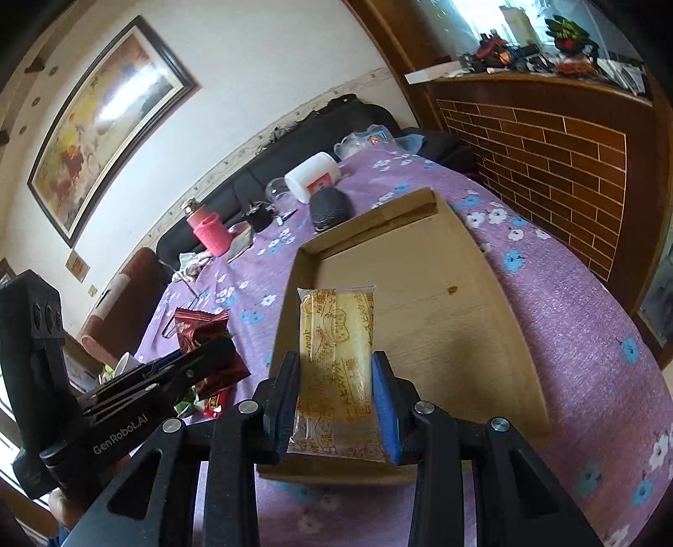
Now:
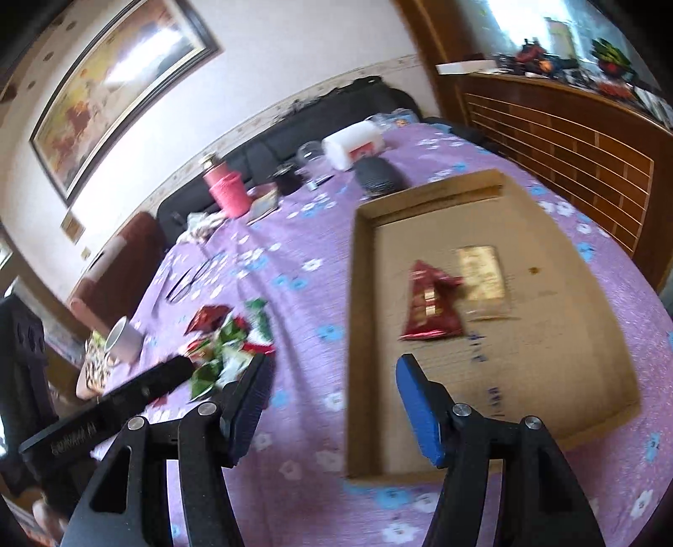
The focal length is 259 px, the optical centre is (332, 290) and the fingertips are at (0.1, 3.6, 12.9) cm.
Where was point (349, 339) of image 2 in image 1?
[273, 364]
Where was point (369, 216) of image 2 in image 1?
[313, 251]
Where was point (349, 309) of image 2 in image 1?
[276, 341]
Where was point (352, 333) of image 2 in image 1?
[278, 359]
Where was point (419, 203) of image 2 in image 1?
[358, 233]
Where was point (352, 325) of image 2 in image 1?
[276, 352]
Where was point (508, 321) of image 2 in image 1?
[423, 343]
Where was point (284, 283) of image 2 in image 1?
[247, 318]
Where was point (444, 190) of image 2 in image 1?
[380, 216]
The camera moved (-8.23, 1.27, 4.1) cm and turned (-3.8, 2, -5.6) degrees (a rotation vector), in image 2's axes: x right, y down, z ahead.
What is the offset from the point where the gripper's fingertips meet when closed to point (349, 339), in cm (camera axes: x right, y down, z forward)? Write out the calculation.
Same point in image 1: (273, 364)
Lens distortion: small
Corrected for the turn = (273, 364) rotated by (3.8, -2, 5.6) degrees = (258, 340)
Parallax in x = 258 - 349 = -91 px
Pixels from centre = 258 - 332 = -74 px
Depth = (focal length * move right - pixels from centre * move ahead) / parallax = (259 * (-8.23) - (-74) * 4.1) / (-91) = (-2131.57 - (-303.4)) / (-91) = -1828.17 / (-91) = 20.1 cm
Right of the camera = (x - centre x) * depth / focal length = (349 - 332) * 20.1 / 259 = 1.3 cm
Down from the camera = (y - centre y) * depth / focal length = (339 - 290) * 20.1 / 259 = 3.8 cm
From the fingertips = (right, down, depth) - fingertips = (1.3, 3.8, 20.1) - (0.1, 3.6, 12.9) = (1.2, 0.2, 7.2) cm
Is that point where the fingertips would close? no
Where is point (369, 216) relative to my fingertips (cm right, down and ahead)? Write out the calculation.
Same point in image 1: (313, 251)
Lens distortion: small
Corrected for the turn = (313, 251) rotated by (3.8, -2, 5.6) degrees = (308, 231)
Parallax in x = 308 - 369 = -61 px
Pixels from centre = 308 - 332 = -24 px
Depth = (focal length * move right - pixels from centre * move ahead) / parallax = (259 * (-8.23) - (-24) * 4.1) / (-61) = (-2131.57 - (-98.4)) / (-61) = -2033.17 / (-61) = 33.3 cm
Right of the camera: about 4.9 cm
Down from the camera: about -9.9 cm
From the fingertips = (right, down, depth) - fingertips = (4.9, -9.9, 33.3) - (0.1, 3.6, 12.9) = (4.8, -13.5, 20.4) cm
Is that point where the fingertips would close? no
